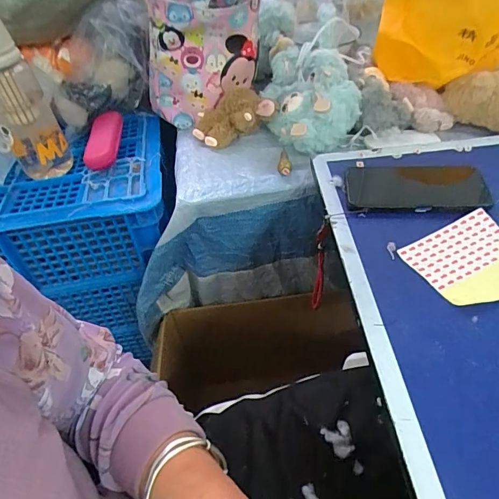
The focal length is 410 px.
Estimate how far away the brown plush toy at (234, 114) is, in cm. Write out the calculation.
Endpoints: (201, 141), (258, 95)
Real span ≈ 12.1 cm
Span in pixels = √((258 - 201)² + (141 - 95)²) = 73 px
Distance = focal length × real span / span in pixels = 410 × 12.1 / 73 = 68.0 cm
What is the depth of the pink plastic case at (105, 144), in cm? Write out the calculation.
Endpoints: (110, 110), (95, 171)
Real span ≈ 10.1 cm
Span in pixels = √((110 - 95)² + (171 - 110)²) = 63 px
Distance = focal length × real span / span in pixels = 410 × 10.1 / 63 = 65.7 cm
